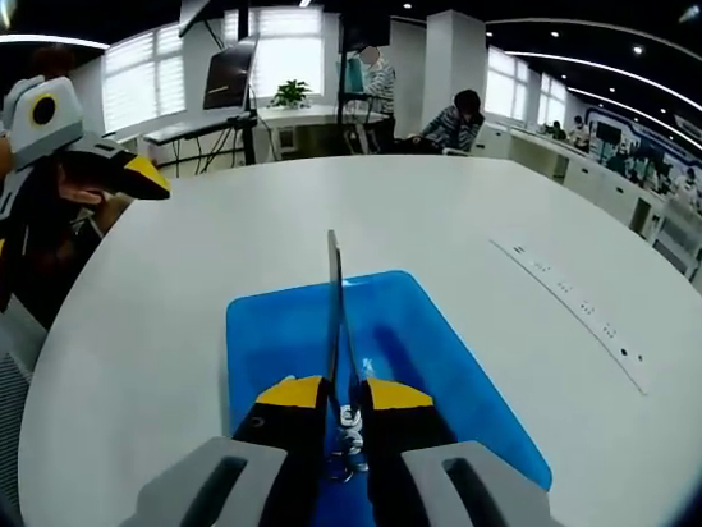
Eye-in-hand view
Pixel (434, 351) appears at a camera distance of 6.1 inches.
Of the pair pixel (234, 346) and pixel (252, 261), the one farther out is pixel (252, 261).
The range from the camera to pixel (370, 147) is 86.4 inches.
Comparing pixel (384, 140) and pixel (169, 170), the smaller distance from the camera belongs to pixel (384, 140).
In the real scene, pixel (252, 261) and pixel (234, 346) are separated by 6.2 inches, point to point.
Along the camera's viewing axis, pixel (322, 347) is 7.5 inches out.
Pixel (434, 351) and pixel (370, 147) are 90.6 inches apart.
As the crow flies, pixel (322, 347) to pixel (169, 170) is 169.5 inches.
